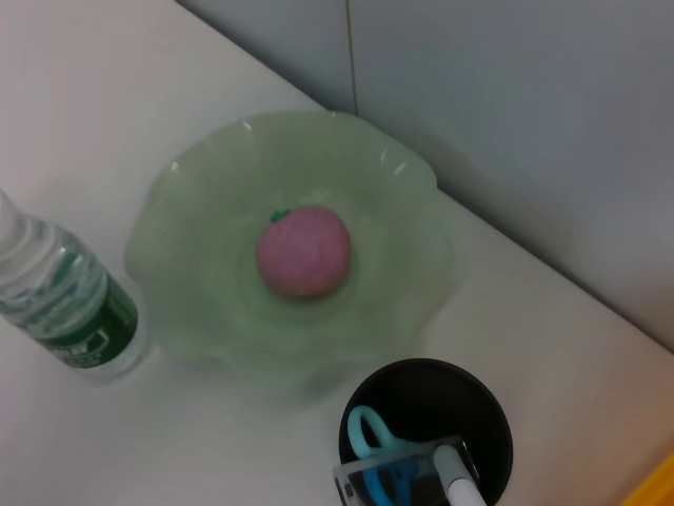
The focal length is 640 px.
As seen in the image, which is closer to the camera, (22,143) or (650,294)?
(650,294)

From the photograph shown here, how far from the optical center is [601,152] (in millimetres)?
364

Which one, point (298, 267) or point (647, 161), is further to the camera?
point (298, 267)

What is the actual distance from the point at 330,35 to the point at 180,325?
0.243 meters

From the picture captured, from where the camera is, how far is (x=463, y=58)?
1.306 ft

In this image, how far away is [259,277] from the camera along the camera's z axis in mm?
467

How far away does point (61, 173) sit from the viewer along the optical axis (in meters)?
0.540

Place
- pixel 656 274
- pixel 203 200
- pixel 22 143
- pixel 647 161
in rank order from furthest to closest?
pixel 22 143 > pixel 203 200 > pixel 656 274 > pixel 647 161

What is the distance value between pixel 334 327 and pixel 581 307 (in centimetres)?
17.3

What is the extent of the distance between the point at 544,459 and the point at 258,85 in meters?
0.386

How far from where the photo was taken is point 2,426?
0.432 metres

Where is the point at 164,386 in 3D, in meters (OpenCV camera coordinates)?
(-0.123, 0.090, 0.438)

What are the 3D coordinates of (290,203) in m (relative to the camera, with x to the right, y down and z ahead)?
(-0.042, -0.040, 0.498)

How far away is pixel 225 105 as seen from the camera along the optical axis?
565 millimetres

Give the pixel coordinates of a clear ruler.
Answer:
(395, 471)

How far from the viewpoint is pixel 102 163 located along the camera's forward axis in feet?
1.779

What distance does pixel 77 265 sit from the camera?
361mm

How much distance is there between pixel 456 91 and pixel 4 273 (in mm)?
292
